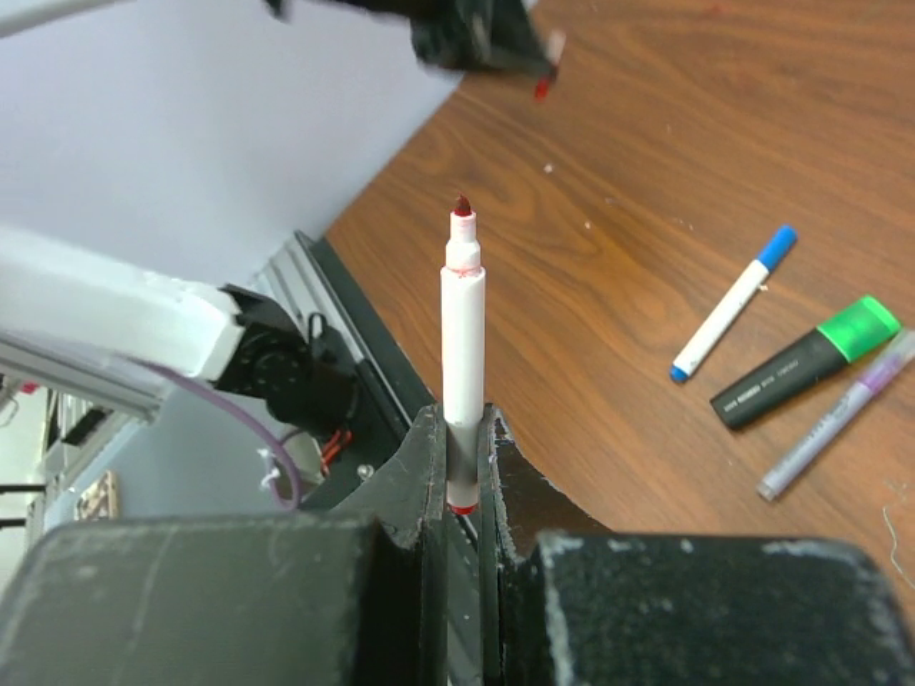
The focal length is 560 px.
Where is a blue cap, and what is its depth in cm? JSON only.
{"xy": [774, 253], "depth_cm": 36.1}
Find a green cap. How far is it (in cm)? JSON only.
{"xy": [865, 325], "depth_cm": 30.7}
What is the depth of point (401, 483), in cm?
9.2
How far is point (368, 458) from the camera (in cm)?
48.6
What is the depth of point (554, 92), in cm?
56.5
